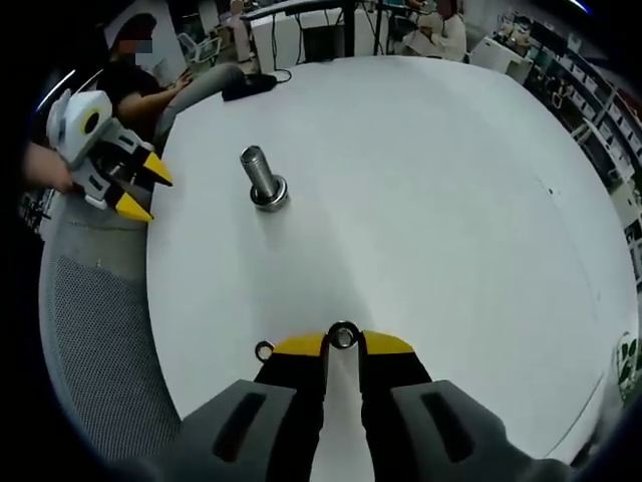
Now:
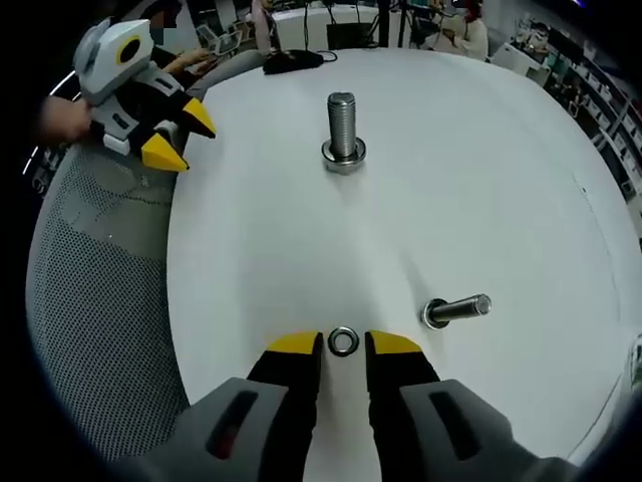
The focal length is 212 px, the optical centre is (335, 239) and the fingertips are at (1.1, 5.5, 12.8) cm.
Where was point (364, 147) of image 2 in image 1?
[285, 186]
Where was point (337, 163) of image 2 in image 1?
[262, 204]
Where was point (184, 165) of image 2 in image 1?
[150, 217]
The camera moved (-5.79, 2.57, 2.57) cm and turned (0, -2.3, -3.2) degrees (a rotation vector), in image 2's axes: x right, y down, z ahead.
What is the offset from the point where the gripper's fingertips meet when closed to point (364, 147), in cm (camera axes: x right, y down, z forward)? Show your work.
Same point in image 1: (285, 186)
Lens distortion: too large to triangulate
Depth ≈ 16.5 cm
Right of the camera ≈ 2.4 cm
Down from the camera ≈ -7.7 cm
Offset = (right, down, depth) - fingertips = (2.4, -7.7, 16.5) - (1.1, 5.5, 12.8) = (1.3, -13.2, 3.7) cm
Would closing now pinch that exact spot? no
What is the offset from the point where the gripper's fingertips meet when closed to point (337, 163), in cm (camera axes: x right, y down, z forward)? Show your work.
Same point in image 1: (262, 204)
Lens distortion: small
Without the rotation = (262, 204) rotated by (0, 2.3, 3.2) degrees = (273, 201)
Parallax in x = 273 - 337 = -64 px
Pixels from centre = 273 - 335 = -62 px
Depth = (focal length × move right - pixels from centre × move ahead) / parallax = (212 × (-5.79) - (-62) × 2.57) / (-64) = (-1227.48 - (-159.34)) / (-64) = -1068.14 / (-64) = 16.7 cm
Right of the camera ≈ 0.1 cm
Down from the camera ≈ -6.3 cm
Offset = (right, down, depth) - fingertips = (0.1, -6.3, 16.7) - (1.1, 5.5, 12.8) = (-1.0, -11.8, 3.9) cm
Would closing now pinch that exact spot? no
